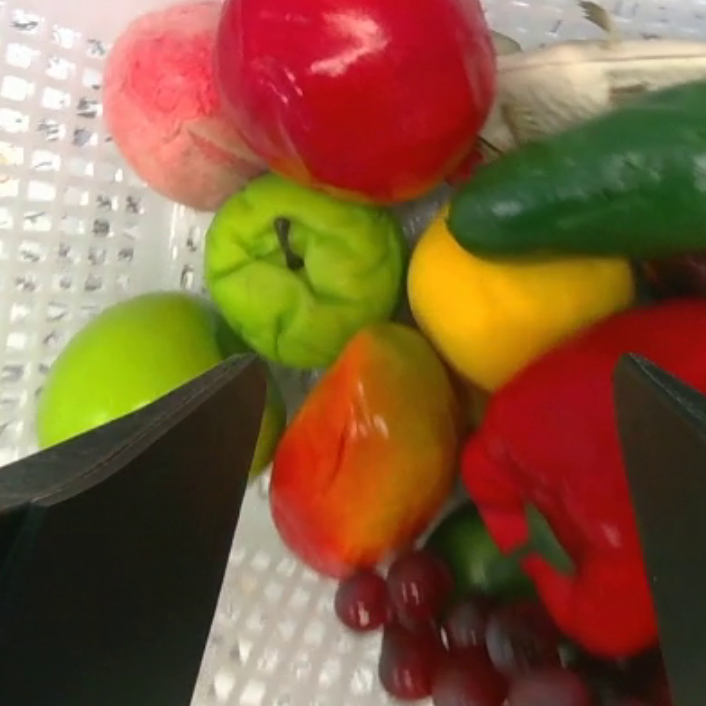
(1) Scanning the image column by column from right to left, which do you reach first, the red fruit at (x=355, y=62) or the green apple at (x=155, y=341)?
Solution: the red fruit
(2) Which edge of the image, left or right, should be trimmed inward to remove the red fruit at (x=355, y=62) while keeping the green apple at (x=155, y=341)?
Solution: right
